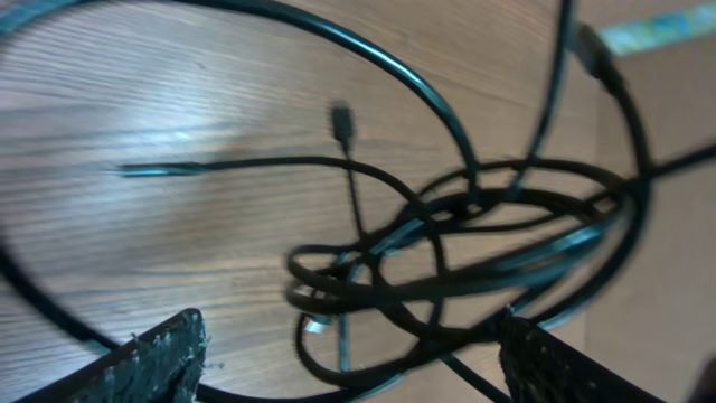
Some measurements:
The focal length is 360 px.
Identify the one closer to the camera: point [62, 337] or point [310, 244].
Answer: point [62, 337]
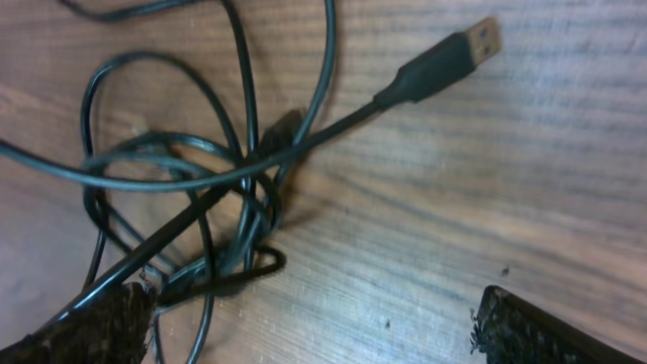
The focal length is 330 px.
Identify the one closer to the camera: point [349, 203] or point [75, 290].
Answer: point [349, 203]
